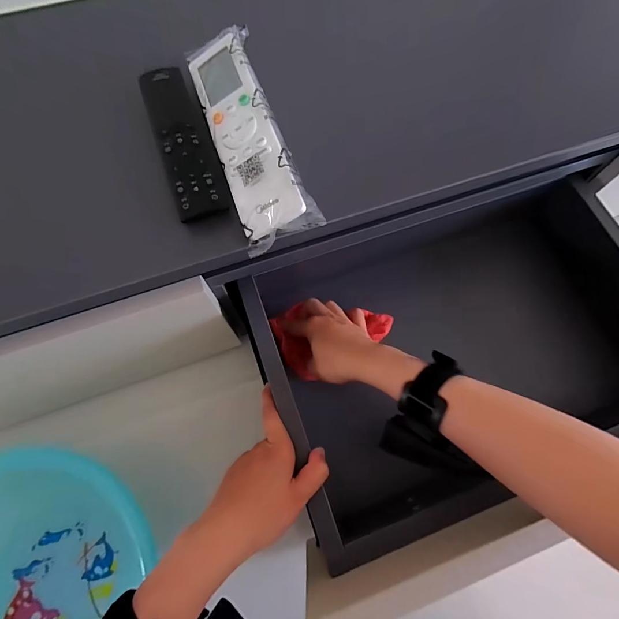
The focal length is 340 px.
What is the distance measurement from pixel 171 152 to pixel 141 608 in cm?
32.2

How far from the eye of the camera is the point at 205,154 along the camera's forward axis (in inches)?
10.82

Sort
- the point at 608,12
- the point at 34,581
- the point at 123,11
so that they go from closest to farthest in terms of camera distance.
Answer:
the point at 34,581 → the point at 123,11 → the point at 608,12

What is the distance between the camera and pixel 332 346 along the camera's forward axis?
0.334 meters

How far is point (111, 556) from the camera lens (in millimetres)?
400

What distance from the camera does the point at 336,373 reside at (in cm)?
32.1

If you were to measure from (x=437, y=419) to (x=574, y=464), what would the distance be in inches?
3.26

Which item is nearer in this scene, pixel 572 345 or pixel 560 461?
pixel 560 461

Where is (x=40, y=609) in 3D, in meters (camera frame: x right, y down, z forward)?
(-0.298, 0.333, 0.380)

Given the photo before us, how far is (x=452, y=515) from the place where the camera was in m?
0.297

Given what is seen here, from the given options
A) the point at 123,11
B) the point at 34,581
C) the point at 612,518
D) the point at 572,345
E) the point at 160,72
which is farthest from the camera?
the point at 123,11

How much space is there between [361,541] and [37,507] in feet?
1.458

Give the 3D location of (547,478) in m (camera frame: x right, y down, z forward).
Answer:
(0.152, 0.108, 0.219)

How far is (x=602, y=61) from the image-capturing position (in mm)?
1063

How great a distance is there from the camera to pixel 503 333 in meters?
0.571

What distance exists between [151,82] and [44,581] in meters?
0.535

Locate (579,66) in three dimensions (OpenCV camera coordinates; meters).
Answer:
(0.872, -0.784, 1.109)

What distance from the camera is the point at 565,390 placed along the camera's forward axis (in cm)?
50.4

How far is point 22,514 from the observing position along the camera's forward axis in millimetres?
441

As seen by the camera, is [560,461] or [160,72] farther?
[160,72]

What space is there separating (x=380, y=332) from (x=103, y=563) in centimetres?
42.1

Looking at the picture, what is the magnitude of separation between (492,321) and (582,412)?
0.176m

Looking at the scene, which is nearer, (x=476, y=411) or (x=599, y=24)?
(x=476, y=411)
